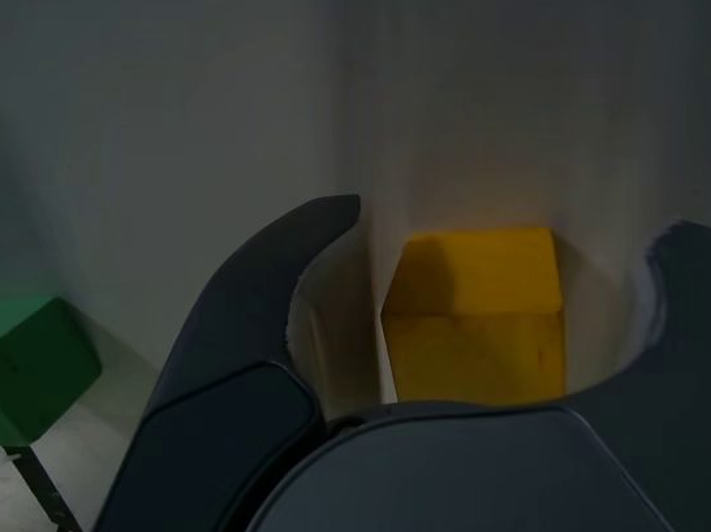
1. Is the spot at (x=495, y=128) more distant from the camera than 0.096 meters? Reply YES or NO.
YES.
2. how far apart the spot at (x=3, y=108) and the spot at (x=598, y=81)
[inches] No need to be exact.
7 inches.
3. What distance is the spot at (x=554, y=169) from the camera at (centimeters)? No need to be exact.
13 centimeters.
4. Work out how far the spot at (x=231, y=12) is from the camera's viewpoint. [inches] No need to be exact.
5 inches.
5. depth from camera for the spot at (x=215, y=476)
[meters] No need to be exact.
0.06 meters.
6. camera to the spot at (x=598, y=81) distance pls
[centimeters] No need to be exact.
11 centimeters.
